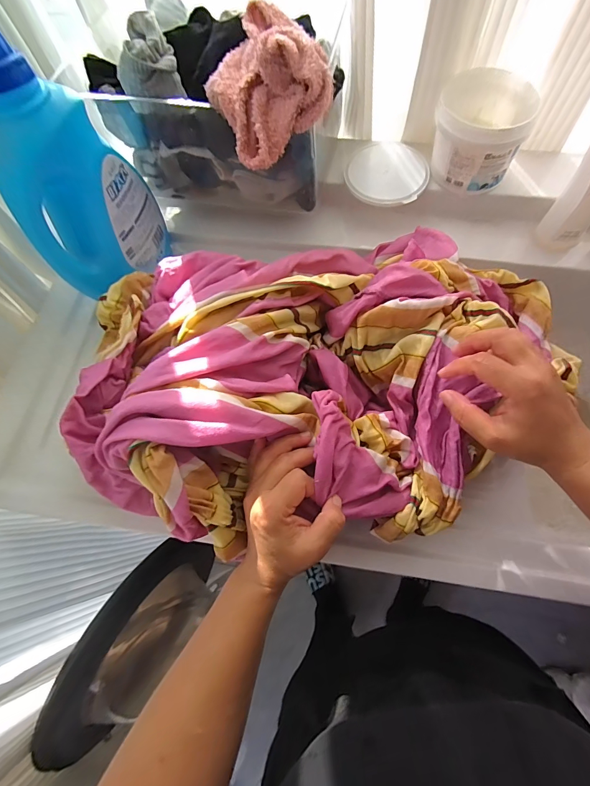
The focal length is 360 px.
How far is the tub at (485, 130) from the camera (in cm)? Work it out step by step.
Opposite edges: (483, 67), (483, 192)
Real size ≈ 17.8 cm
Size in pixels = 192 - 67 = 125 px
Depth = focal length · real size / size in pixels = 360 · 17.8 / 125 = 51.3 cm
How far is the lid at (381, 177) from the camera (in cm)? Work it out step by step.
Opposite edges: (343, 174), (430, 174)
Real size ≈ 13.4 cm
Size in pixels = 430 - 343 = 87 px
Depth = focal length · real size / size in pixels = 360 · 13.4 / 87 = 55.4 cm
